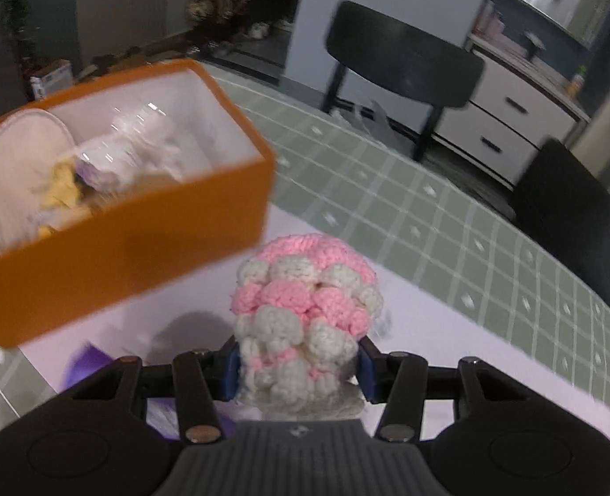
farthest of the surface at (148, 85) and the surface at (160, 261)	The surface at (148, 85).
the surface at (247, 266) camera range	14 cm.
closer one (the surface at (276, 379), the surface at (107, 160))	The surface at (276, 379).
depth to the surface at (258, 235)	32 cm.
